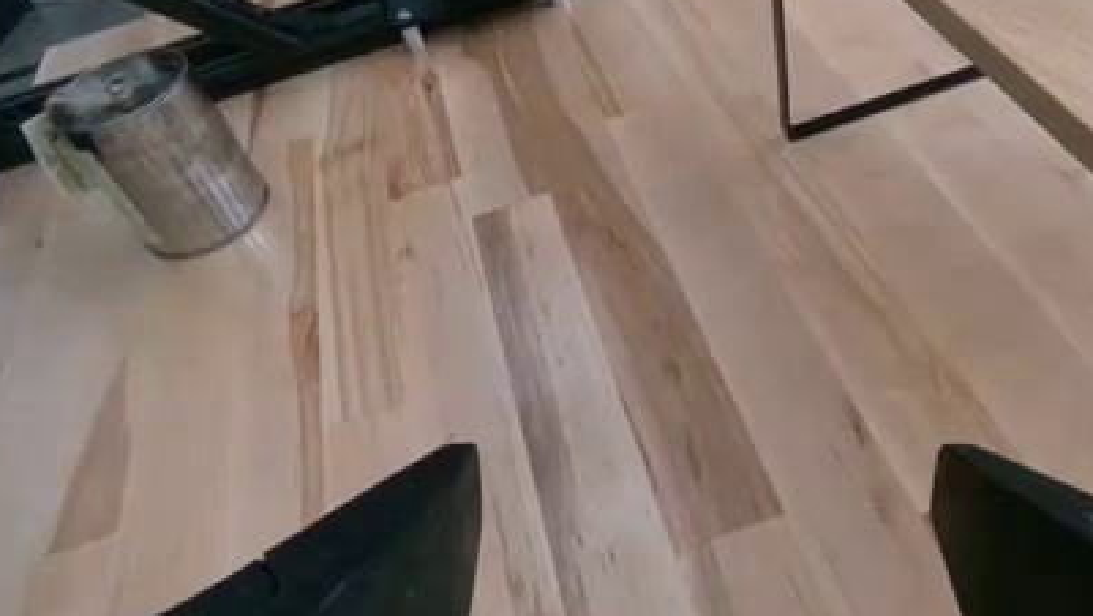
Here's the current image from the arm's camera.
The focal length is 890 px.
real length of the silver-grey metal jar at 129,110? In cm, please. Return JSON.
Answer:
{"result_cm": 11.4}
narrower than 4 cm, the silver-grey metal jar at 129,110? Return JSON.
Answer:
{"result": false}
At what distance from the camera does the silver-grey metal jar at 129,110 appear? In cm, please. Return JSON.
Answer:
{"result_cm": 46.5}
